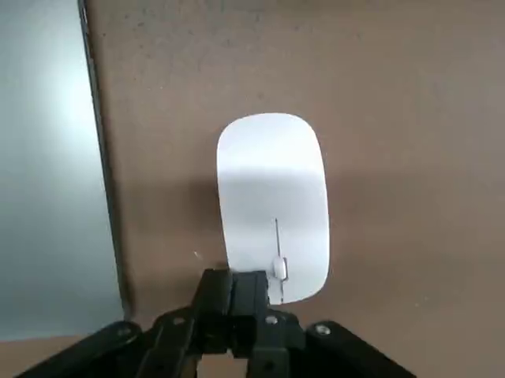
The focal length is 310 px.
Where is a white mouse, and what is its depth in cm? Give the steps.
Pixel: (271, 169)
Opposite edges: (263, 113), (285, 303)
Apparent size = sqrt((285 - 263)^2 + (303 - 113)^2) = 191 px
Real size ≈ 11.1 cm
Depth = focal length * real size / apparent size = 310 * 11.1 / 191 = 18.0 cm
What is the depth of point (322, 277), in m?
0.181
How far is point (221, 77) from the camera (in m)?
0.171
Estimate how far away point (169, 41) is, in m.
0.167
